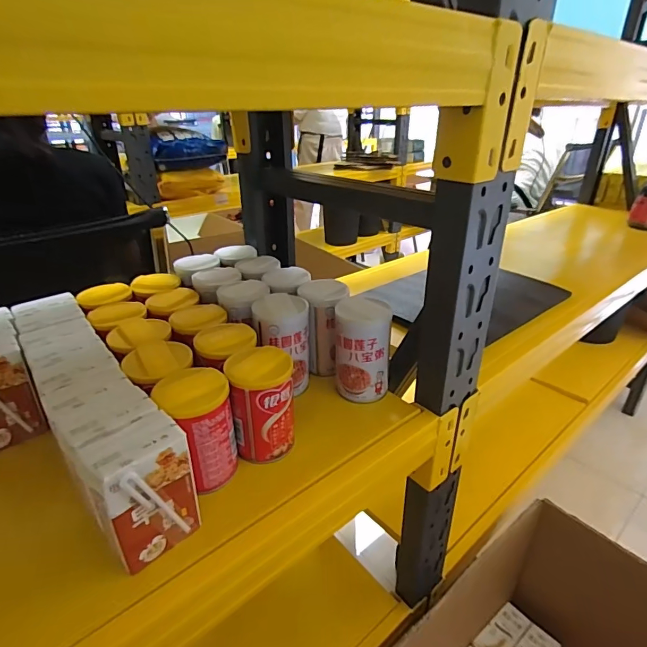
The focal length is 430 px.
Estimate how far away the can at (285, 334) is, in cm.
52.0
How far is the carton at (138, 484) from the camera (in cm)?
32.9
